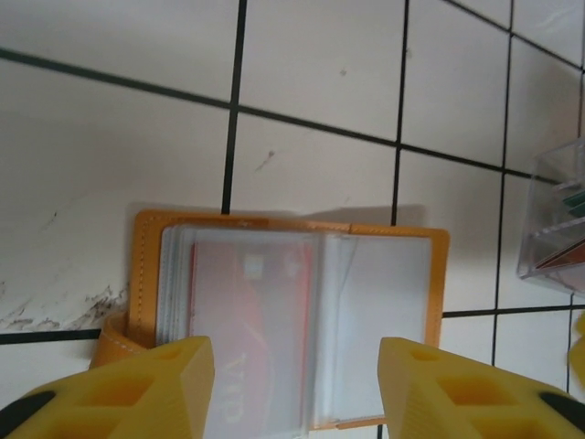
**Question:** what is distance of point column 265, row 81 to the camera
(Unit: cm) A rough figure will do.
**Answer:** 17 cm

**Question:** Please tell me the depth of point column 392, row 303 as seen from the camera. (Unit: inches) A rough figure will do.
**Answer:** 8 in

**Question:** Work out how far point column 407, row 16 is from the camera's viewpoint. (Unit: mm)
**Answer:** 212 mm

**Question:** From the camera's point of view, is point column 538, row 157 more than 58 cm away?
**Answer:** Nope

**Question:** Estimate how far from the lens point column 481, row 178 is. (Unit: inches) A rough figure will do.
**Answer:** 10 in

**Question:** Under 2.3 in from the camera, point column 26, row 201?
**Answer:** Nope

